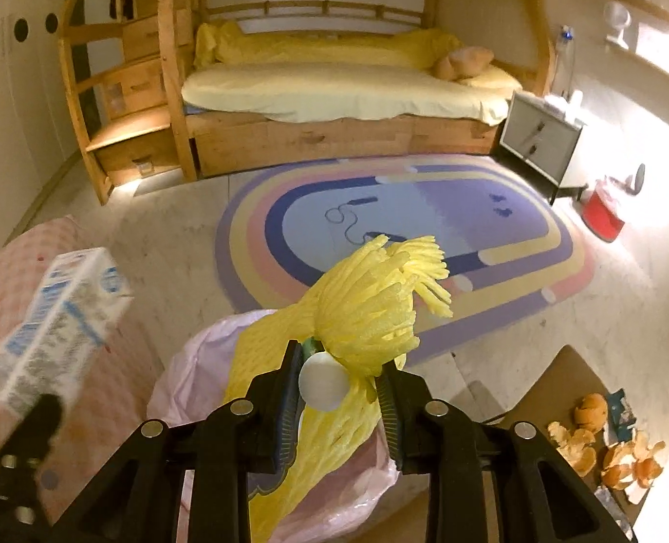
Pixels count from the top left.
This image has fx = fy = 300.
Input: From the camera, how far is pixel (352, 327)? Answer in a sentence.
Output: It's about 9.8 cm away.
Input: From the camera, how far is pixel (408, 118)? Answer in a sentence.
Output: It's about 116.6 cm away.
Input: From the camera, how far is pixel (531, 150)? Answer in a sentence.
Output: It's about 115.2 cm away.
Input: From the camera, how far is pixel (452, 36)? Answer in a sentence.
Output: It's about 169.9 cm away.
